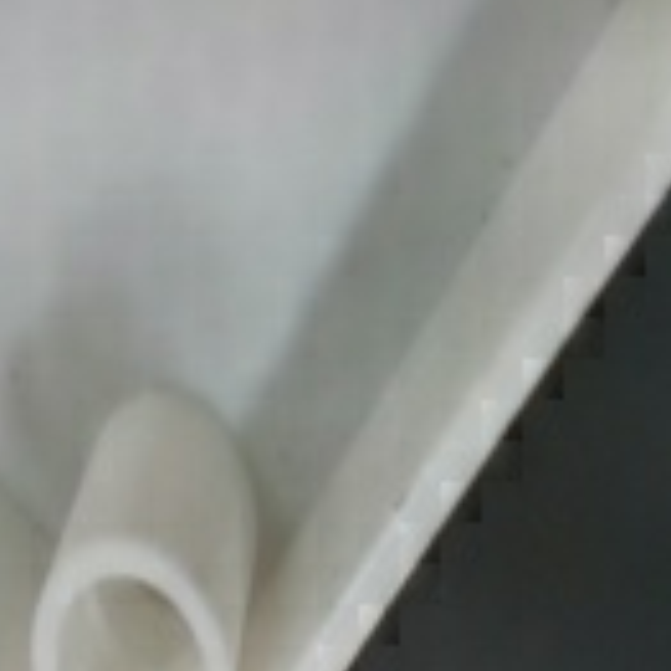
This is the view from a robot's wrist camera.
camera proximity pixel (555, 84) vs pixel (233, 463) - pixel (555, 84)
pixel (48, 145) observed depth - 15 cm
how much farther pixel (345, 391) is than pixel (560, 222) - 3 cm
